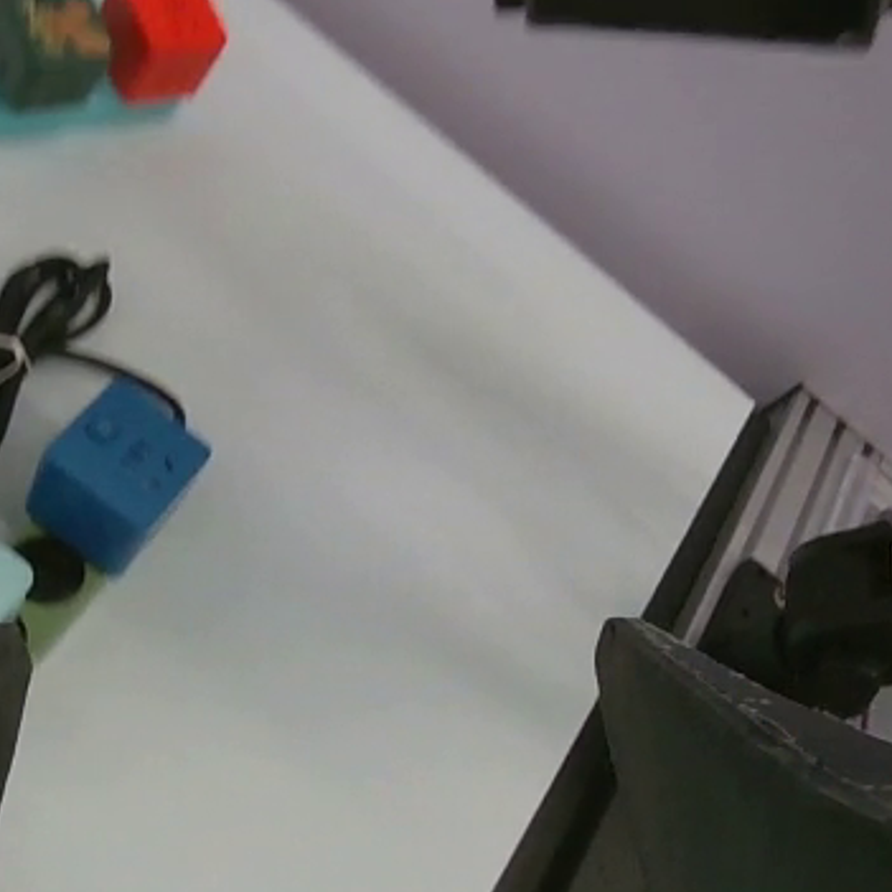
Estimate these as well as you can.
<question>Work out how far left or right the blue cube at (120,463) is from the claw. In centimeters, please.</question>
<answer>Just about 9 centimeters left.</answer>
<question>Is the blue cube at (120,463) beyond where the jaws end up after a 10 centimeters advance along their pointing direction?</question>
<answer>Yes.</answer>
